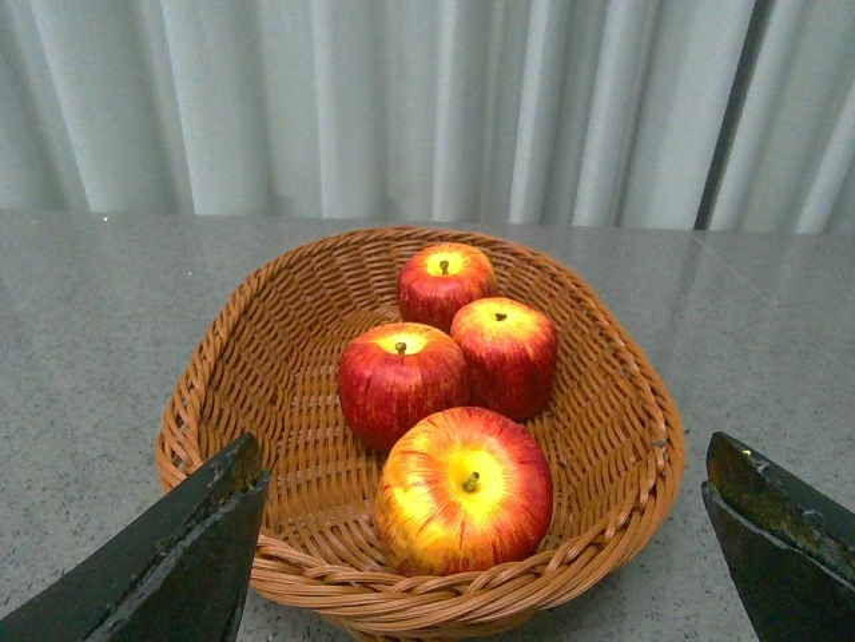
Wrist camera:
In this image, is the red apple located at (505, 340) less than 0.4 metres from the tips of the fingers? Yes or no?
Yes

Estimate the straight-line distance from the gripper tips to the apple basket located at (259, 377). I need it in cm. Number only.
24.5

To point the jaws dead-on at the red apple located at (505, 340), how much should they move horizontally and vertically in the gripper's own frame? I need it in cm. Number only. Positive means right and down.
3.5, 8.5

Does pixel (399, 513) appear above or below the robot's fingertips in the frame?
Below

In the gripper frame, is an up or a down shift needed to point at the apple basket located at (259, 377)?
down

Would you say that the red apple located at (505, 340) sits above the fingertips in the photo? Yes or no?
Yes

